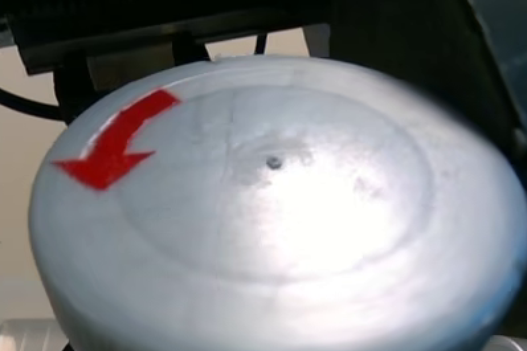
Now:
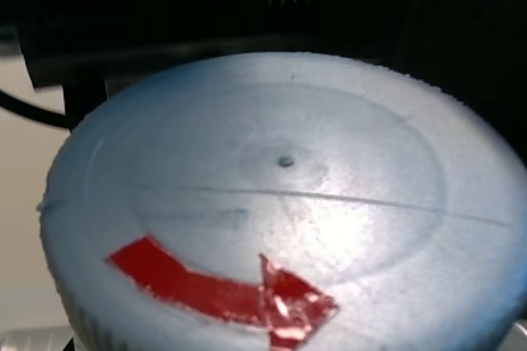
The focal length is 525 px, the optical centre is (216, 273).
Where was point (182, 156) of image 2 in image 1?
moved
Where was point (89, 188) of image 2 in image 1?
moved
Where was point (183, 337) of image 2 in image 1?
moved
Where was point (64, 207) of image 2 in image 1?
moved
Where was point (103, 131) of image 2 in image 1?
moved
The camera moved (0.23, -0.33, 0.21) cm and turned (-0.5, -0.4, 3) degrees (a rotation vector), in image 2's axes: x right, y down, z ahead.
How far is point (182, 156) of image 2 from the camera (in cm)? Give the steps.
Match in image 1: it moved, so can't triangulate
Depth by eye ≈ 6.7 cm
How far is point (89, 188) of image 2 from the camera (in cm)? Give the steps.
Match in image 1: it moved, so can't triangulate
Depth by eye ≈ 6.3 cm
